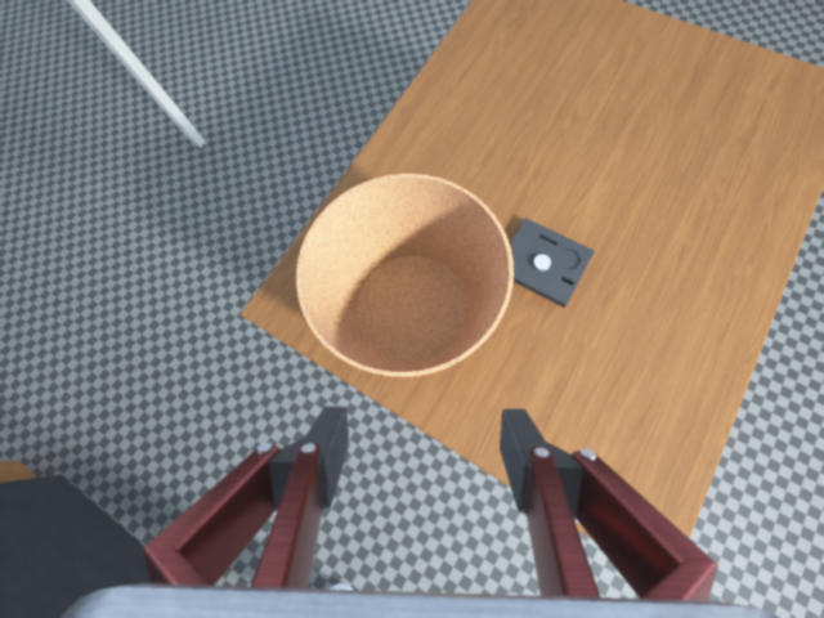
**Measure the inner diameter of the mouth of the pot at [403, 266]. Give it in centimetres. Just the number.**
22.1

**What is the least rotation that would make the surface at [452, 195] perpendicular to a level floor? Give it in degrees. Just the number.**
7

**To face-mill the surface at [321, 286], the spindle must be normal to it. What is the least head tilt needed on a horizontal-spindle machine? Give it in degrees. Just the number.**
11

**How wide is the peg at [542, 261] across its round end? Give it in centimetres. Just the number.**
2.2

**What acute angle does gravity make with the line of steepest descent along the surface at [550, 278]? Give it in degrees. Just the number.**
90

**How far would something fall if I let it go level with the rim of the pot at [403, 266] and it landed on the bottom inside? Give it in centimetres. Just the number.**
14.4

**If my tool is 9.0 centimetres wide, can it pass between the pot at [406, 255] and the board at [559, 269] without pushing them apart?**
no

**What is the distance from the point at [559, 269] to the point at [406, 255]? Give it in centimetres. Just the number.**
21.8

